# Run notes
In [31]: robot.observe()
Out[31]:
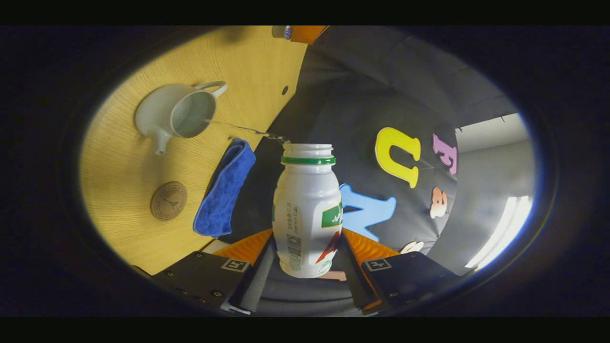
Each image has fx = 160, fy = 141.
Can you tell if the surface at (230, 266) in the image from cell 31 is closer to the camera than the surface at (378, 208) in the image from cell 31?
yep
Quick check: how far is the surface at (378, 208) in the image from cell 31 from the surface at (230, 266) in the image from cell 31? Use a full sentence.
The distance of the surface at (378, 208) in the image from cell 31 from the surface at (230, 266) in the image from cell 31 is about 22.1 inches.
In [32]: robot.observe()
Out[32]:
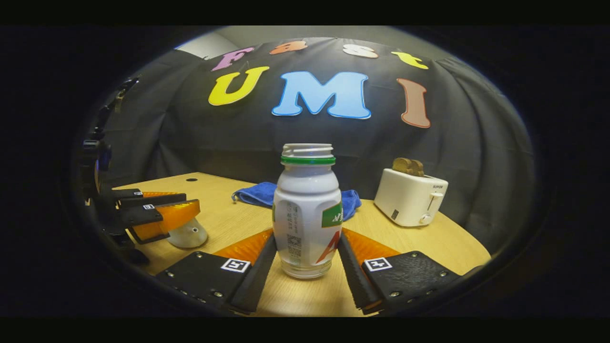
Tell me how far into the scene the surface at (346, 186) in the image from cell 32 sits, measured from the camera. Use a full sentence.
The camera is separated from the surface at (346, 186) in the image from cell 32 by 21.7 inches.
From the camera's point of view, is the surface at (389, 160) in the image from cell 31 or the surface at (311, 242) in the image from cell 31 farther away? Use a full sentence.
Checking the surface at (311, 242) in the image from cell 31 against the surface at (389, 160) in the image from cell 31, the farther from the camera turns out to be the surface at (389, 160) in the image from cell 31.
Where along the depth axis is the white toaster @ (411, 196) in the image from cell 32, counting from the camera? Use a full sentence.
The distance from the camera to the white toaster @ (411, 196) in the image from cell 32 is 11.4 inches.
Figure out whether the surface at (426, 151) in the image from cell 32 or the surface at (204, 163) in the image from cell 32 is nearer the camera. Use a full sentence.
Comparing the surface at (204, 163) in the image from cell 32 and the surface at (426, 151) in the image from cell 32, the smaller distance from the camera belongs to the surface at (426, 151) in the image from cell 32.
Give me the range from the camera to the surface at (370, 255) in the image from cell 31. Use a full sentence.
Relative to the camera, the surface at (370, 255) in the image from cell 31 sits at a depth of 3.5 inches.
